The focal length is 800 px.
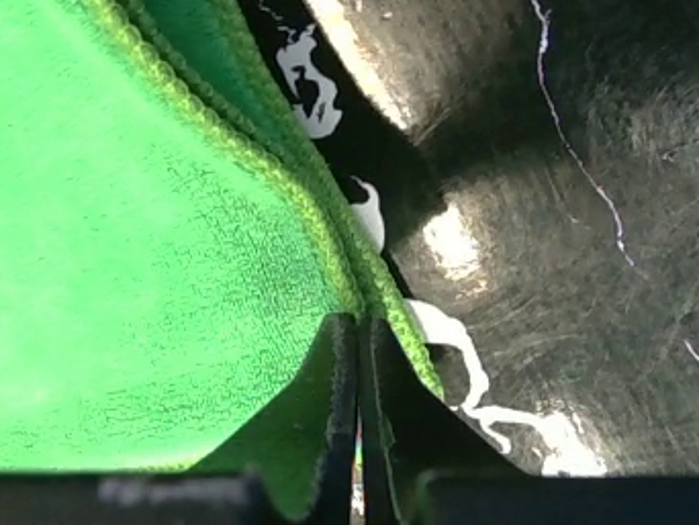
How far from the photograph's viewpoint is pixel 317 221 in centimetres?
15.7

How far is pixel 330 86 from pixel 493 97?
3.3 centimetres

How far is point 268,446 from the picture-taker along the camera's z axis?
88 millimetres

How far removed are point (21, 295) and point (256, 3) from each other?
0.093 m

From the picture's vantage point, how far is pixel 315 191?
16.0 centimetres

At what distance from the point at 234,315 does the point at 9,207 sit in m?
0.055

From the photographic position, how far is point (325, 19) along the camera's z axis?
15.2 centimetres

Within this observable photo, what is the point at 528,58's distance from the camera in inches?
5.74

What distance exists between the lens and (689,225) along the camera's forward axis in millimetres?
156

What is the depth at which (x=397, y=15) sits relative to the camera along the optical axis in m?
0.148

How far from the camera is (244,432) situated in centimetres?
9.3

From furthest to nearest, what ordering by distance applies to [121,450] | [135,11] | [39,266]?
[121,450]
[39,266]
[135,11]

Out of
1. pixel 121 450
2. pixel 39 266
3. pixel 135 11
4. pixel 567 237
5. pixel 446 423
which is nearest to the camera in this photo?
pixel 446 423

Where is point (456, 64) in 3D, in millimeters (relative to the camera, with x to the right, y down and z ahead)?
(20, -38, 150)

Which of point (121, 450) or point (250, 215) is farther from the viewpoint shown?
point (121, 450)

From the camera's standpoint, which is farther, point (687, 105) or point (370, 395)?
point (687, 105)

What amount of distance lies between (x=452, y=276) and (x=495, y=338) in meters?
0.019

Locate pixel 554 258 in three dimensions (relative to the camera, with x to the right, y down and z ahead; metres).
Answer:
(0.043, -0.001, 0.168)

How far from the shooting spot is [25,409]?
218 mm

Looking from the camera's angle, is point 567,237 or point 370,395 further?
point 567,237

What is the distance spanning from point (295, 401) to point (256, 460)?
0.019 meters

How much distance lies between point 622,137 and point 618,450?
0.083 metres

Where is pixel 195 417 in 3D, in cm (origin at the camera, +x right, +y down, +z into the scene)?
(-3.7, 3.8, 19.7)
